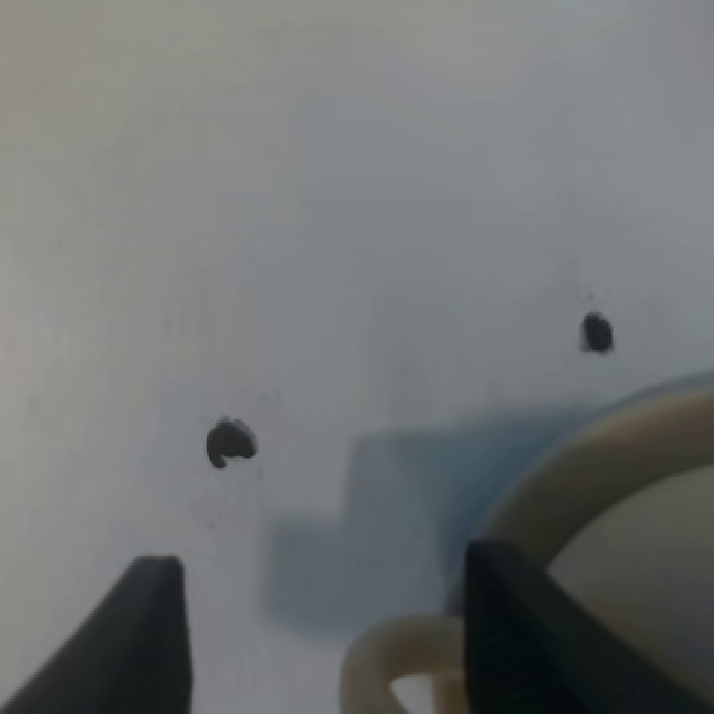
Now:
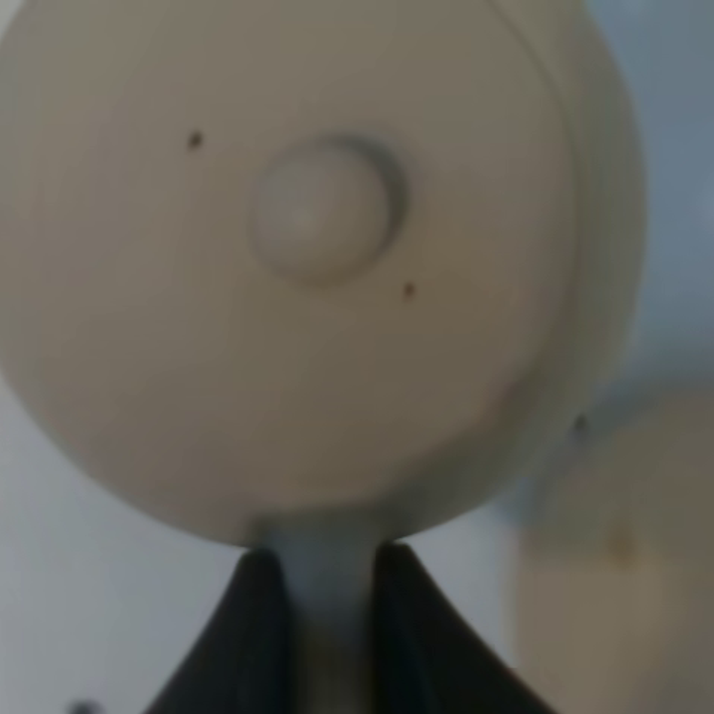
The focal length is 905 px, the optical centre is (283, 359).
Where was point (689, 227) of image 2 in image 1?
out of view
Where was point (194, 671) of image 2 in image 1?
on the gripper
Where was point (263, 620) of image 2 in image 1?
on the gripper
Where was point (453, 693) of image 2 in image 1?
on the gripper
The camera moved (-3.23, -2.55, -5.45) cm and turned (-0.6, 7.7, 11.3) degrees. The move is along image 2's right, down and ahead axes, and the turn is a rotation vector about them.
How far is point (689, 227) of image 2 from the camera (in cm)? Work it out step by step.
Match in image 1: out of view, so can't triangulate
Estimated depth ≈ 23.0 cm
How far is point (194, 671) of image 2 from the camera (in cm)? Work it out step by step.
Match in image 1: it moves with the camera, so can't triangulate
Estimated depth ≈ 8.7 cm
